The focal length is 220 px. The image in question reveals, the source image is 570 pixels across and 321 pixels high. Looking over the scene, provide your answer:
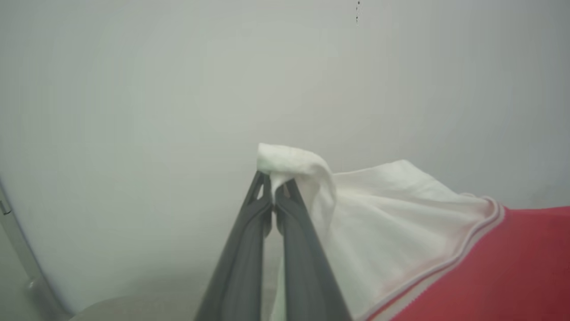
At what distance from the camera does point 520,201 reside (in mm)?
559

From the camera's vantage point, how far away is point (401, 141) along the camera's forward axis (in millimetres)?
493

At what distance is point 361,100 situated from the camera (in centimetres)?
46.3

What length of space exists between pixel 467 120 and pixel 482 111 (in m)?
0.04

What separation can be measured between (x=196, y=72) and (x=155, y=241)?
0.38m

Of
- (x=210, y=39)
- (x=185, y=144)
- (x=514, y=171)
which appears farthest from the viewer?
(x=514, y=171)

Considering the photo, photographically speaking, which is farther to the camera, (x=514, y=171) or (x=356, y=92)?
(x=514, y=171)

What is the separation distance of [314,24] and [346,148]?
261 millimetres

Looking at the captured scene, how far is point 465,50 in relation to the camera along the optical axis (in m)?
0.44

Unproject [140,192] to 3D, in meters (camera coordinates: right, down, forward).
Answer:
(-0.296, 0.081, 0.448)

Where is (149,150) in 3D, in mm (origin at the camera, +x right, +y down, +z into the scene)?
(-277, -7, 449)

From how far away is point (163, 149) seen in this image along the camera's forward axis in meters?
0.46

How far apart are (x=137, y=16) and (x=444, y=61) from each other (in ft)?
2.02

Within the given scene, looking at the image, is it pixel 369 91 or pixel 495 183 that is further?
pixel 495 183

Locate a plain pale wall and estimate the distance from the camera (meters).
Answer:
(133, 111), 0.434 meters

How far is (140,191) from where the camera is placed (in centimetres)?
44.8

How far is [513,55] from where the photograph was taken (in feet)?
1.47

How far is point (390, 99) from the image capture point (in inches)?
18.29
